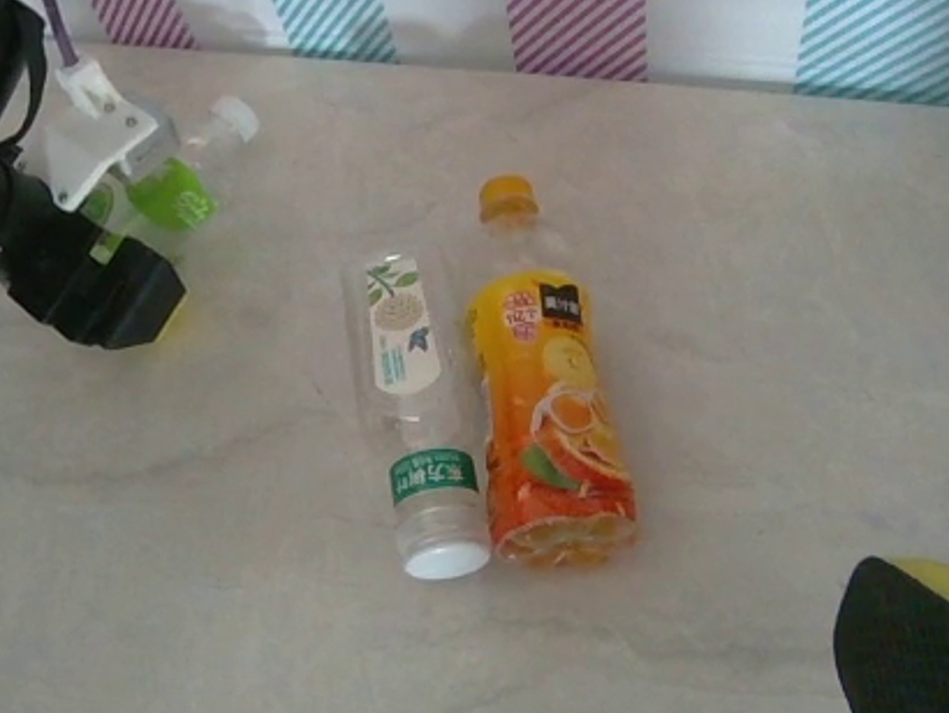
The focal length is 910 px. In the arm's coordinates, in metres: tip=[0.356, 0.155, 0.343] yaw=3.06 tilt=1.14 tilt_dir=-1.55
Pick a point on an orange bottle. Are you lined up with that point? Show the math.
Orange bottle: pixel (561, 496)
Where the gripper would land if lowered vertically: below the image
Offset right in the image ~ 0.014 m
Offset up in the image ~ 0.129 m
Image right, in the arm's axes = (cos(yaw), sin(yaw)) = (cos(3.06), sin(3.06)) = (-0.997, 0.082)
Image up, in the arm's axes = (-sin(yaw), cos(yaw)) = (-0.082, -0.997)
Move = offset right * image right + offset up * image up = 0.014 * (-0.997, 0.082) + 0.129 * (-0.082, -0.997) = (-0.025, -0.127) m
New position = tip + move = (0.356, 0.155) + (-0.025, -0.127) = (0.331, 0.028) m
Length of the move = sqrt((-0.025)**2 + (-0.127)**2) = 0.129 m
Lined up (within 0.02 m)? 0.129 >= 0.02, so no
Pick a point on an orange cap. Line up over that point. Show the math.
Orange cap: pixel (505, 195)
Where the gripper would land if lowered vertically: below the image
Offset right in the image ~ 0.006 m
Offset up in the image ~ 0.308 m
Image right, in the arm's axes = (cos(yaw), sin(yaw)) = (cos(3.06), sin(3.06)) = (-0.997, 0.082)
Image up, in the arm's axes = (-sin(yaw), cos(yaw)) = (-0.082, -0.997)
Move = offset right * image right + offset up * image up = 0.006 * (-0.997, 0.082) + 0.308 * (-0.082, -0.997) = (-0.031, -0.307) m
New position = tip + move = (0.356, 0.155) + (-0.031, -0.307) = (0.325, -0.152) m
Length of the move = sqrt((-0.031)**2 + (-0.307)**2) = 0.309 m
Already lined up (within 0.02 m)? 0.309 >= 0.02, so no
